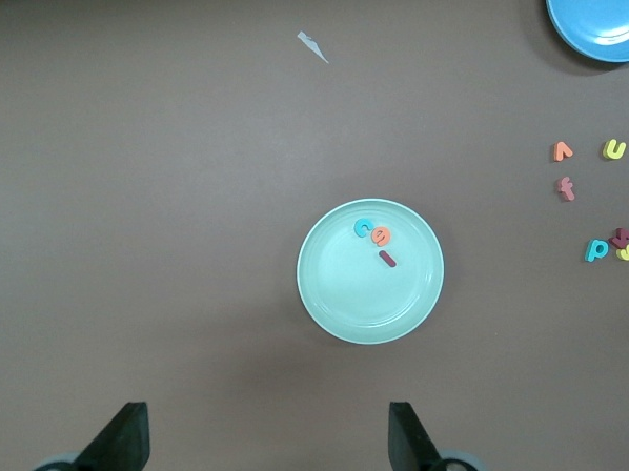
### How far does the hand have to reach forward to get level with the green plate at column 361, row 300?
40 centimetres

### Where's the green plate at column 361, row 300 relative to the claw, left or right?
right

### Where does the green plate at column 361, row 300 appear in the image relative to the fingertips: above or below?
above

